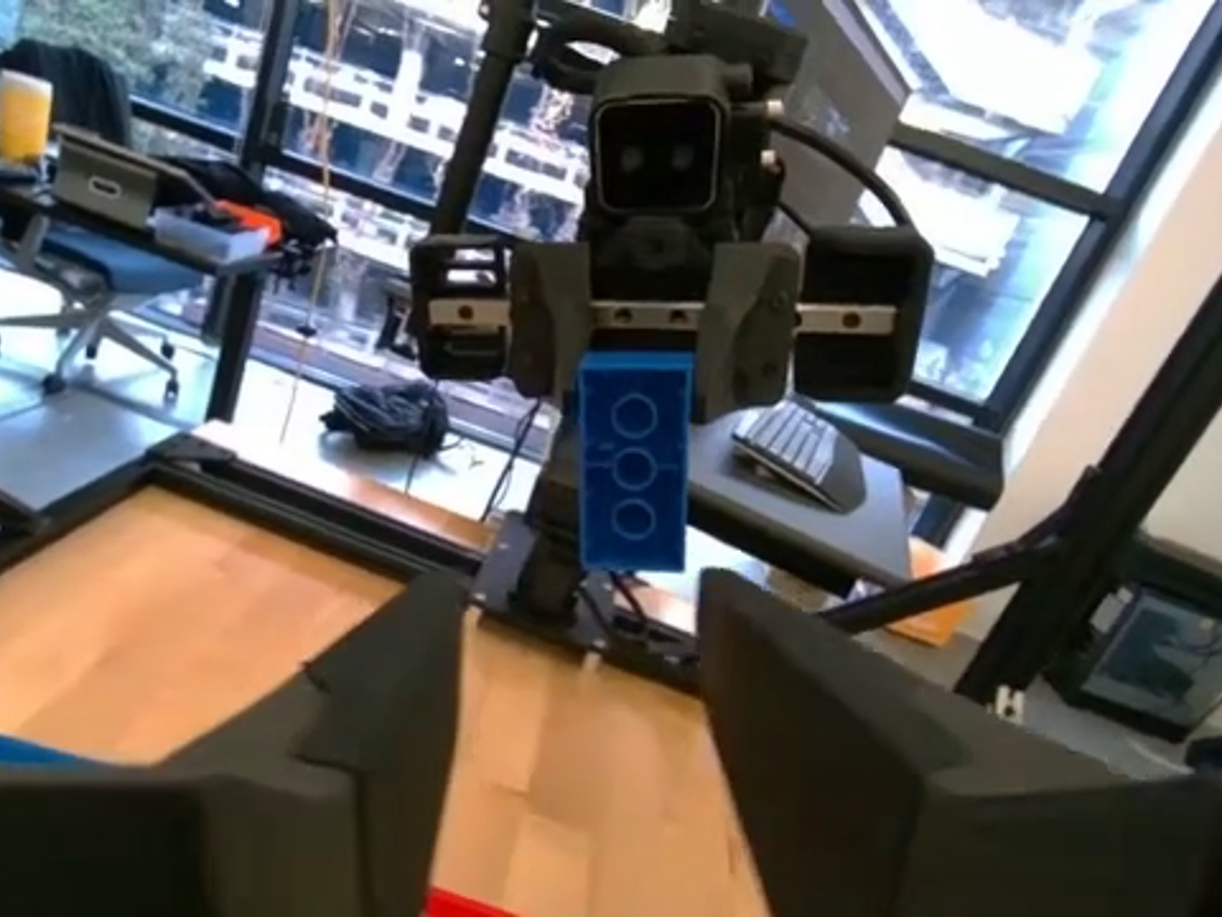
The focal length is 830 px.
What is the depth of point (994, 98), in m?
2.954
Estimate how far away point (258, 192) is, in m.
2.202
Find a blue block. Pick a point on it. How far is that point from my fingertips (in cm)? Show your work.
Where the fingertips would meet: at (580, 610), depth: about 11.0 cm
Blue block: at (635, 385), depth: about 23.8 cm
Ahead = object depth - fingertip depth = 23.8 - 11.0 = 12.8 cm
Right of the fingertips: about 2.8 cm
Down from the fingertips: about -4.2 cm
Total distance = sqrt(ahead^2 + right^2 + down^2) = sqrt(12.8^2 + 2.8^2 + (-4.2)^2) = 13.8 cm
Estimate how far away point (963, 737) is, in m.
0.063
